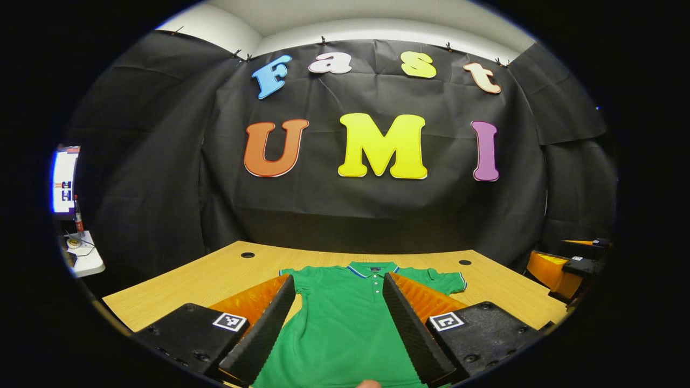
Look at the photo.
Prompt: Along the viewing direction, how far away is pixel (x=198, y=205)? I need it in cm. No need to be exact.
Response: roughly 63 centimetres

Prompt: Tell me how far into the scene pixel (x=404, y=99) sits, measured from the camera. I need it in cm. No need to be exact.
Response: roughly 63 centimetres

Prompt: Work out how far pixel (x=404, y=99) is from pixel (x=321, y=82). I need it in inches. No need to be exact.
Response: roughly 16 inches

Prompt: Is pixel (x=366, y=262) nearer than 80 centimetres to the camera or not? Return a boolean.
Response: true

